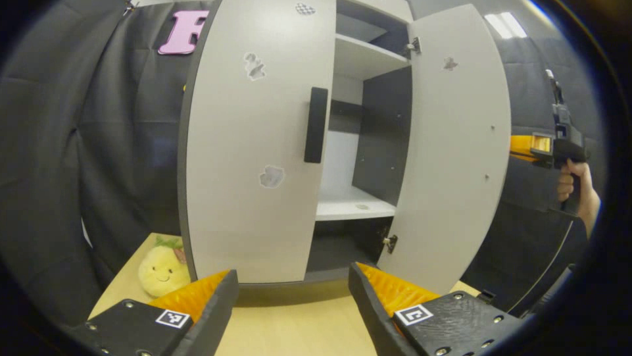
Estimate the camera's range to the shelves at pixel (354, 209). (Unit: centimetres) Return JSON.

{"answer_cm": 53}

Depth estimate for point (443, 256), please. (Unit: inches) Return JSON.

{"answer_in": 15}

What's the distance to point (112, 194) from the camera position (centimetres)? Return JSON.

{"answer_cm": 62}

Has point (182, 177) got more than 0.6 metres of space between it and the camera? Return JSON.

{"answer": false}

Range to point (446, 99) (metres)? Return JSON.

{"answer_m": 0.36}

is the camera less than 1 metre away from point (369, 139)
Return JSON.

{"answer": true}

